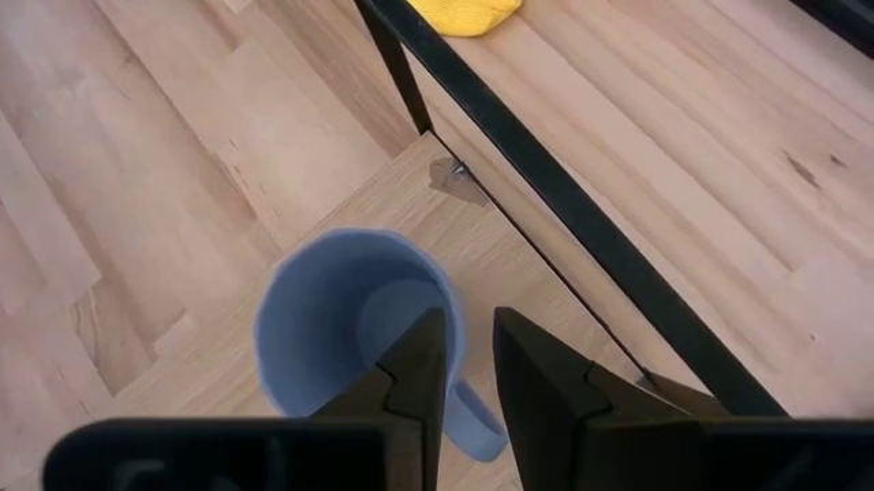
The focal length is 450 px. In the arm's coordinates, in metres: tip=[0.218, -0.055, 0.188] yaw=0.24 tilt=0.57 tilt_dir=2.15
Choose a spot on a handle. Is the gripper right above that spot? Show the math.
Handle: pixel (471, 415)
Going straight down, the gripper lands at: (514, 327)
Offset right in the image ≈ -0.013 m
Offset up in the image ≈ -0.036 m
Image right, in the arm's axes = (cos(yaw), sin(yaw)) = (cos(0.24), sin(0.24)) = (0.971, 0.238)
Image up, in the arm's axes = (-sin(yaw), cos(yaw)) = (-0.238, 0.971)
Move = offset right × image right + offset up × image up = -0.013 × (0.971, 0.238) + (-0.036) × (-0.238, 0.971) = (-0.004, -0.038) m
New position = tip + move = (0.218, -0.055) + (-0.004, -0.038) = (0.214, -0.093) m
Length of the move = √((-0.004)² + (-0.038)²) = 0.038 m
Lined up (within 0.02 m)? 0.038 ≥ 0.02, so no
